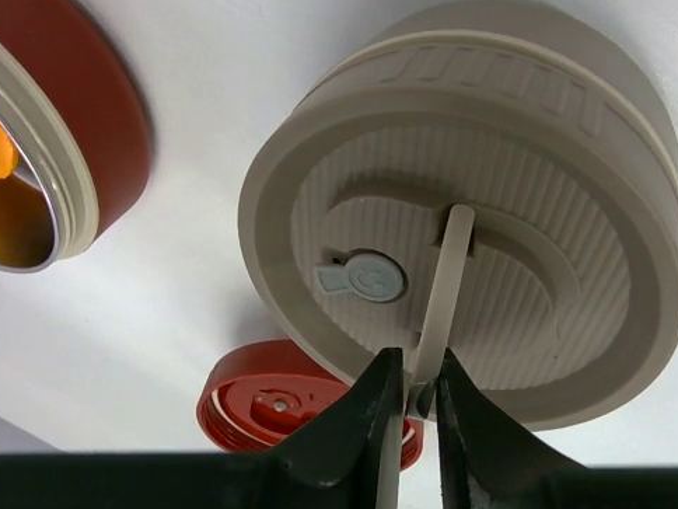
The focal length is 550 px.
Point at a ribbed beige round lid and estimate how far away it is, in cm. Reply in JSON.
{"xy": [531, 218], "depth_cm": 12.5}
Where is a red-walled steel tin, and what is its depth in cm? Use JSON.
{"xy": [90, 107], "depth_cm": 18.7}
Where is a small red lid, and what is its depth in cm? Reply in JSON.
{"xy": [259, 401], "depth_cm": 29.0}
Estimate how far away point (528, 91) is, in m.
0.109
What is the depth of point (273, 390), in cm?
27.9
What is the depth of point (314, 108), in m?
0.115
